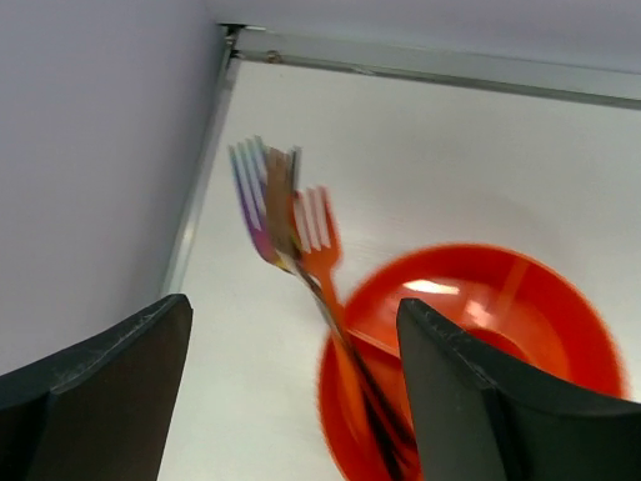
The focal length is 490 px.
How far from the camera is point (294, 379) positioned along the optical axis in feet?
1.122

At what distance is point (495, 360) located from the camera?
0.305ft

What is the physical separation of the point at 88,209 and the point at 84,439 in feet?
0.842

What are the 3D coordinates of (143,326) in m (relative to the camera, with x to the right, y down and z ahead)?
(-0.042, 0.020, 0.114)

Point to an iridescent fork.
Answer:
[256,191]

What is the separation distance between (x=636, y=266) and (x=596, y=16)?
0.162 meters

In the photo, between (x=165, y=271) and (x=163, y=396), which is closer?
(x=163, y=396)

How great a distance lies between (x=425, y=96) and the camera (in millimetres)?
371

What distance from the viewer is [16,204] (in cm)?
25.3

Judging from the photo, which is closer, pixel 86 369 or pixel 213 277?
pixel 86 369

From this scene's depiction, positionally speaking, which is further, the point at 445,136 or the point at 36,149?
the point at 445,136

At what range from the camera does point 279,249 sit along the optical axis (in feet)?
0.732

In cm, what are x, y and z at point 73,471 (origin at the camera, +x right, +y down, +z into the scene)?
(-4.1, 3.8, 7.8)

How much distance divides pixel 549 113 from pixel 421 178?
10.2cm

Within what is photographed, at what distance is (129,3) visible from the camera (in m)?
0.311

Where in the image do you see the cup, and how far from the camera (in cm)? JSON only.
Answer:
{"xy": [502, 306], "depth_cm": 27.8}

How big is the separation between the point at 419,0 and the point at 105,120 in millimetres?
224

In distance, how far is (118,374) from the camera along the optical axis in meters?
0.096

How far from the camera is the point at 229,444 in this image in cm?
34.0

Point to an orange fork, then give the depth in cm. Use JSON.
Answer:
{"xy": [320, 256], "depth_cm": 23.1}
